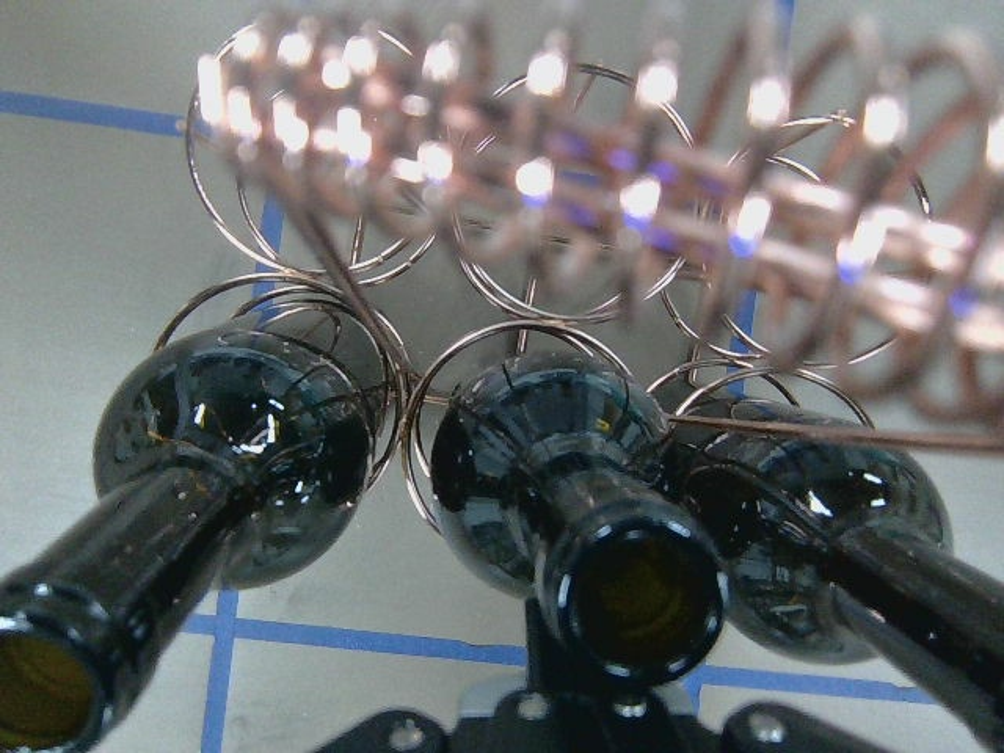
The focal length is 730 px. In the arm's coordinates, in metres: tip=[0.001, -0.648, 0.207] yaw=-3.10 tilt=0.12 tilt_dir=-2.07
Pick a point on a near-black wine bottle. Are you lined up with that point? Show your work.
Near-black wine bottle: pixel (866, 537)
Spot straight below the gripper: (540, 591)
Gap right in the image ≈ 0.078 m
Gap up in the image ≈ 0.019 m
Image right, in the arm's axes = (cos(yaw), sin(yaw)) = (cos(-3.10), sin(-3.10)) = (-0.999, -0.042)
Image up, in the arm's axes = (-sin(yaw), cos(yaw)) = (0.042, -0.999)
Move = gap right × image right + gap up × image up = 0.078 × (-0.999, -0.042) + 0.019 × (0.042, -0.999) = (-0.077, -0.022) m
Goal = tip + move = (0.001, -0.648) + (-0.077, -0.022) = (-0.076, -0.670) m
Length of the move = √((-0.077)² + (-0.022)²) = 0.080 m
Lined up (within 0.02 m)? 0.080 ≥ 0.02, so no
